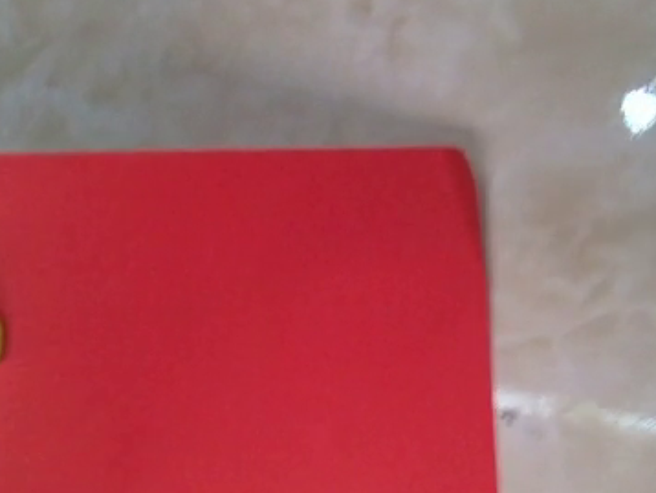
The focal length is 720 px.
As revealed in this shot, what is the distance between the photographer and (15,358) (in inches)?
9.02

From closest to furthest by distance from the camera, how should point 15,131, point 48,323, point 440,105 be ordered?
point 48,323 < point 440,105 < point 15,131

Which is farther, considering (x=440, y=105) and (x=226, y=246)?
(x=440, y=105)

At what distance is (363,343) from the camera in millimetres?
245

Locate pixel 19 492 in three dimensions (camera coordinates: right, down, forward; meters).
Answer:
(-0.099, 0.079, 0.231)

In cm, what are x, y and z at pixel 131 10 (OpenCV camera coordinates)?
(-10.2, -12.3, 38.7)

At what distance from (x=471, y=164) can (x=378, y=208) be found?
0.155 feet

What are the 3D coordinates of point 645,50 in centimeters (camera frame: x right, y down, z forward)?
(11.1, -6.8, 24.8)

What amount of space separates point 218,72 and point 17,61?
0.15m

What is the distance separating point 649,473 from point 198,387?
147 millimetres

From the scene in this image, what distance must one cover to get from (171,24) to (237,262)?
0.18m

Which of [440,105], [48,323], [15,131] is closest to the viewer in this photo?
[48,323]

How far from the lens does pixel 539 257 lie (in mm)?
250

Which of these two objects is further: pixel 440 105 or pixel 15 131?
pixel 15 131

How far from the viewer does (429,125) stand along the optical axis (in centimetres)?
28.4

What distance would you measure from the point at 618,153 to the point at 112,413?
190 millimetres

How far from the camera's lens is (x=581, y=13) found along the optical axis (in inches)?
10.32

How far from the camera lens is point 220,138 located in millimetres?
336

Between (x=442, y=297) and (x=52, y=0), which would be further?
(x=52, y=0)

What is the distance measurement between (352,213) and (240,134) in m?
0.10

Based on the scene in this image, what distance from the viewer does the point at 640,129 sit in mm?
243

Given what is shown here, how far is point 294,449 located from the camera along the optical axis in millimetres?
242

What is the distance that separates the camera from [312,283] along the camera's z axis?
9.52 inches
